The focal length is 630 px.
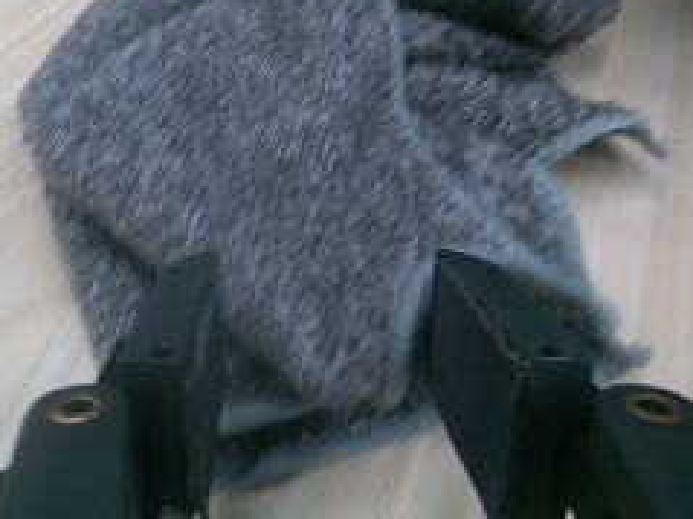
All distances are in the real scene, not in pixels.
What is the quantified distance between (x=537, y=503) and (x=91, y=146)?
12.3 centimetres

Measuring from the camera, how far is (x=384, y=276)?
119 mm

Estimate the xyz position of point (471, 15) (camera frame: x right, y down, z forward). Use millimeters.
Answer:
(39, -77, 206)

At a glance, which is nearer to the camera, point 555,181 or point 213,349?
point 213,349

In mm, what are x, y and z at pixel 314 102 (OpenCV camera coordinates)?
(-8, -39, 158)

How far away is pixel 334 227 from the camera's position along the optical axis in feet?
0.427

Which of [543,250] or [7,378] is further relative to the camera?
[543,250]

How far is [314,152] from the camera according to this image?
14.6 centimetres

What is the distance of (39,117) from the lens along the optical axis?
0.154 m

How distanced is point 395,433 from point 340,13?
0.108 metres

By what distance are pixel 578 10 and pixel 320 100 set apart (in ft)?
0.355

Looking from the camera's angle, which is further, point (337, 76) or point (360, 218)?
point (337, 76)

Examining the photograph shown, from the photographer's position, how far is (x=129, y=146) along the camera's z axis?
0.481 ft

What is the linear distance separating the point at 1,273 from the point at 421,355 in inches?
4.09

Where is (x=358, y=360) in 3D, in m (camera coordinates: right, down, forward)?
(0.002, 0.016, 0.103)

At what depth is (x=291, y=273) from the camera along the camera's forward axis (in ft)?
0.394

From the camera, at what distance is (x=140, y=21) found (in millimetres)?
176

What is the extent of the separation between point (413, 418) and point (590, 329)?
4.4cm

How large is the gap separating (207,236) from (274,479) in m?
0.052

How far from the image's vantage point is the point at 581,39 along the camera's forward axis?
0.758 feet

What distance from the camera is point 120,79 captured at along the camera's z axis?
0.526 ft

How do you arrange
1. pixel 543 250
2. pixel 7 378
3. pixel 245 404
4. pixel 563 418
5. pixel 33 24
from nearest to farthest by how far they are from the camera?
pixel 563 418 → pixel 245 404 → pixel 7 378 → pixel 543 250 → pixel 33 24

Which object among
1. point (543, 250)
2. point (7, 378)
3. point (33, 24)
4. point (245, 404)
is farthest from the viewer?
point (33, 24)
